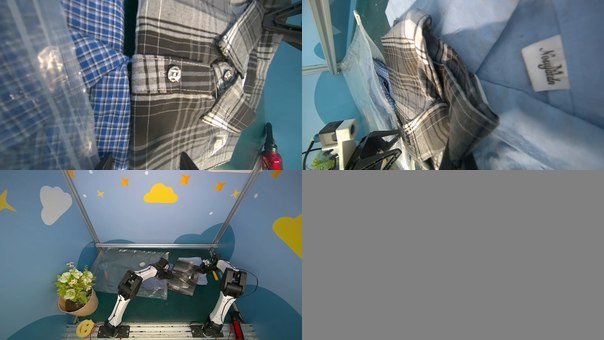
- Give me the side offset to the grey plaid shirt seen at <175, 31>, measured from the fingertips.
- 2.4 cm right
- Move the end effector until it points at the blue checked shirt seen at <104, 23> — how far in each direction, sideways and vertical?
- 2.9 cm left, 8.6 cm up
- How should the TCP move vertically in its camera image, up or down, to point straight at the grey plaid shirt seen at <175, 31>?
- up
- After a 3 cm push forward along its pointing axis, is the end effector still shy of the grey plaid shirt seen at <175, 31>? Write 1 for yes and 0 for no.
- 1
